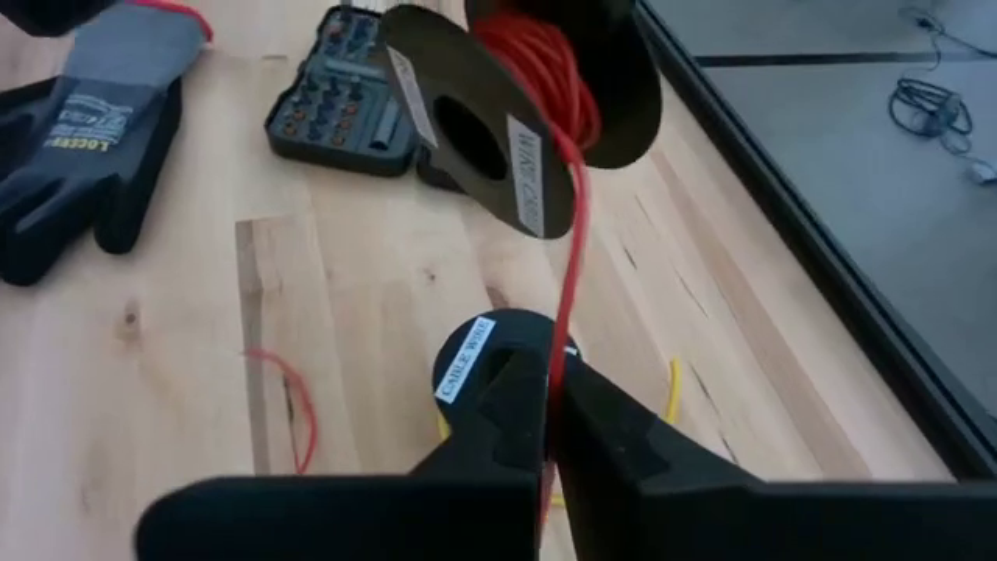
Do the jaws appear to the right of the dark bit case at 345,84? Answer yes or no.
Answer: Yes.
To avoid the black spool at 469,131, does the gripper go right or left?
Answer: right
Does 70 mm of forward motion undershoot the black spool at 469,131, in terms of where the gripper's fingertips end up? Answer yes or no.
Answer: No.
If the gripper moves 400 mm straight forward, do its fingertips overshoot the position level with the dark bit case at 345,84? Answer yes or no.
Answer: Yes.
